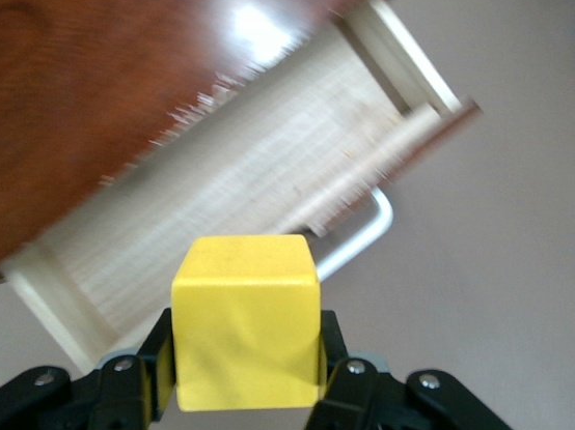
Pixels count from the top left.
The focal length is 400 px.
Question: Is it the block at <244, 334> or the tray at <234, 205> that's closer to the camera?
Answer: The block.

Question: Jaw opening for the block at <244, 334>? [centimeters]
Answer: Roughly 5 cm.

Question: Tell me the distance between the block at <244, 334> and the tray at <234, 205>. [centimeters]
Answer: Roughly 19 cm.

